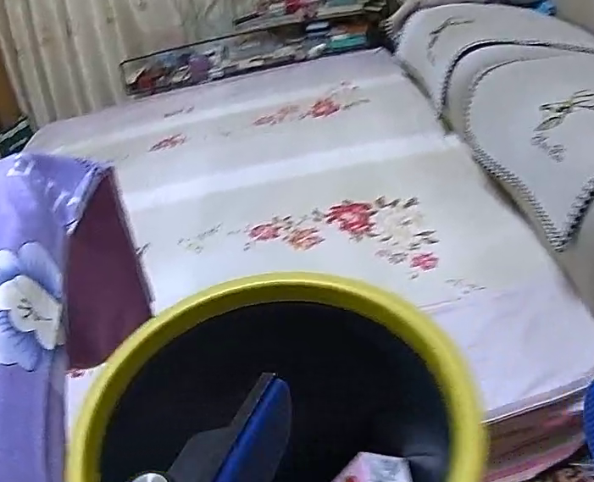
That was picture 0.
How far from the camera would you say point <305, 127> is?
1.71 meters

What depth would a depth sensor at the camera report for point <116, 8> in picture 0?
2.51 meters

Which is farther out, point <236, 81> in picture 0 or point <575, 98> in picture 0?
Point <236, 81> in picture 0

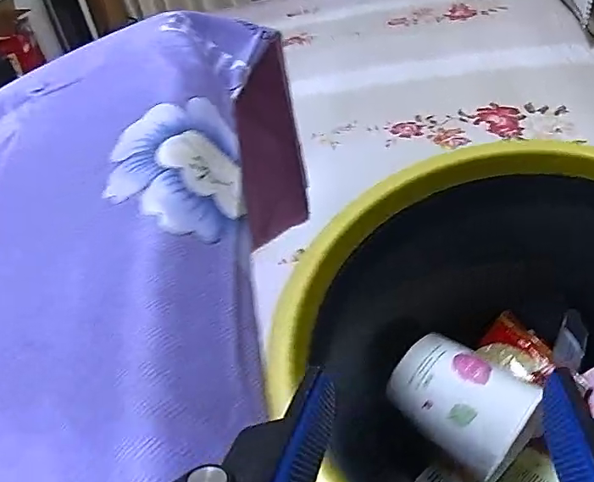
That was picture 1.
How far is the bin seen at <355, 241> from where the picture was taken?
0.26 meters

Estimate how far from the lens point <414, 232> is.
0.28 meters

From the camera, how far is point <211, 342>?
0.20 meters

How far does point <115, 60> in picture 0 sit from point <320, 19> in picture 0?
1.15 meters

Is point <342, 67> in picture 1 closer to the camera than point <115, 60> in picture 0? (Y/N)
Y

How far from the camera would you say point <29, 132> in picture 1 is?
0.37 meters

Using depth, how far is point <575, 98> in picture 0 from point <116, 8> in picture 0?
2.43 meters

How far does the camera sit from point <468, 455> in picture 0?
0.22 meters

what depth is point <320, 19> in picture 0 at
2.34 meters

